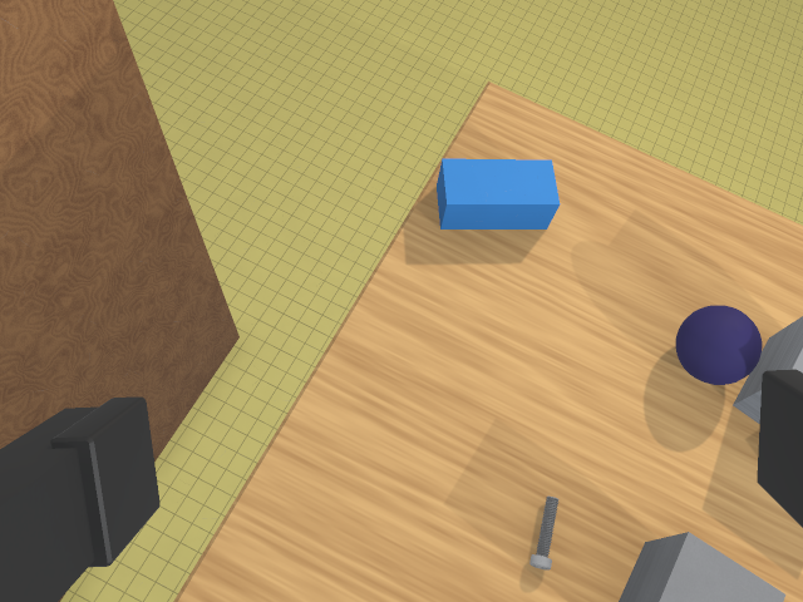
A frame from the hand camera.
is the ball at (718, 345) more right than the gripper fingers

yes

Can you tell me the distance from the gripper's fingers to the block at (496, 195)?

about 244mm

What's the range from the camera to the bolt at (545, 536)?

about 296mm

